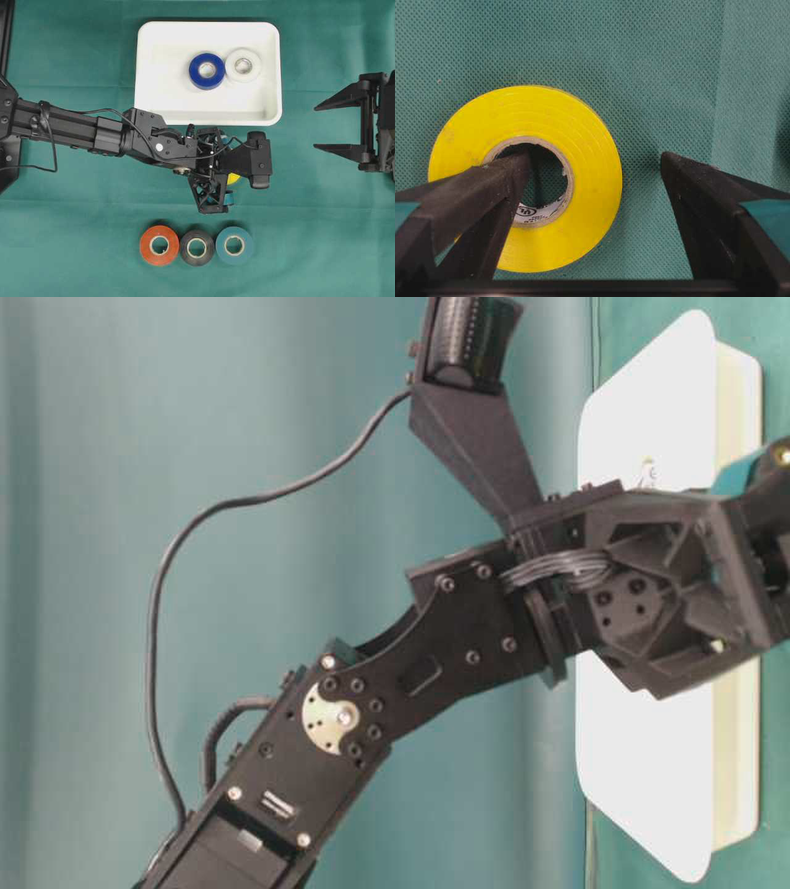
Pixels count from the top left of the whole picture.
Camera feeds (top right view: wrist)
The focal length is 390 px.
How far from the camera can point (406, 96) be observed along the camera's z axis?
157 millimetres

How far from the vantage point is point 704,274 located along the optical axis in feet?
0.395

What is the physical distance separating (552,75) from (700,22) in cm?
6.2

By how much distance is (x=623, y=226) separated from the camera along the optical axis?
17.4cm

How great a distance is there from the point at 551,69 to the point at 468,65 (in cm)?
3.3

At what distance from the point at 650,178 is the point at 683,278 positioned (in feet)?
0.166

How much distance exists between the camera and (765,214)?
0.092 m

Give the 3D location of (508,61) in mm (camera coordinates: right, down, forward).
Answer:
(-31, -33, 155)

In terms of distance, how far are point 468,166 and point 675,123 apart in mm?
84

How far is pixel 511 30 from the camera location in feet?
0.500

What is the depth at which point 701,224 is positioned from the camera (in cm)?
13.2

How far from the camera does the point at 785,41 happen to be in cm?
15.7

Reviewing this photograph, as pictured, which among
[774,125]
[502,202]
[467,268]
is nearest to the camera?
[467,268]

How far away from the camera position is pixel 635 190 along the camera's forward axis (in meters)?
0.170

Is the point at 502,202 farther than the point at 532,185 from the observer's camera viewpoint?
No

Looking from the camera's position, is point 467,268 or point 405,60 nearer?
point 467,268

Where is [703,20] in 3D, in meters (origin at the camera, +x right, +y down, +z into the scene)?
(0.046, -0.049, 0.154)

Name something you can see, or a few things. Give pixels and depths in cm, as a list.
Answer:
- yellow tape (580,154): 13.9 cm
